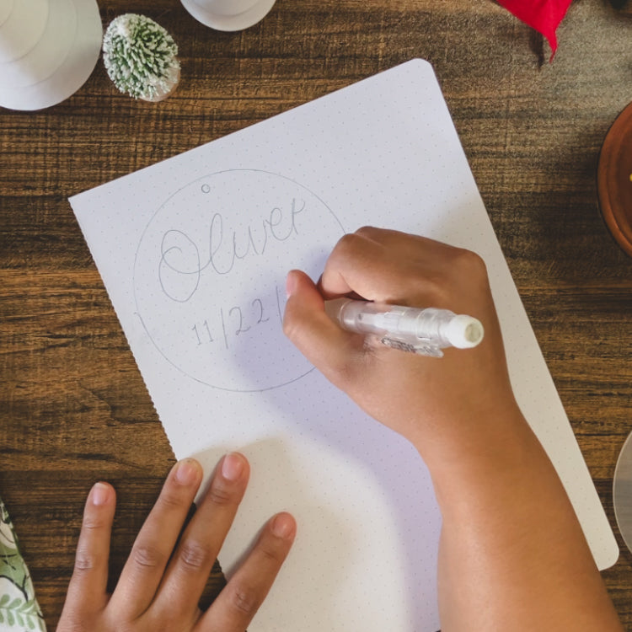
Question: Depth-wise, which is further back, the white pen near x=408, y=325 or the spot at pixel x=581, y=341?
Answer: I think the spot at pixel x=581, y=341.

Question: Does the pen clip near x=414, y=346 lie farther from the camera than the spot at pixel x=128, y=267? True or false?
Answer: false

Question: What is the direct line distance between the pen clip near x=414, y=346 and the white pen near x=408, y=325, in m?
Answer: approx 0.010 m

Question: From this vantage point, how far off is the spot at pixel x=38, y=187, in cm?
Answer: The spot at pixel x=38, y=187 sits about 53.7 cm away.

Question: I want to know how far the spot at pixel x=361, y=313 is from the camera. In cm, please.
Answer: Its depth is about 47.6 cm.

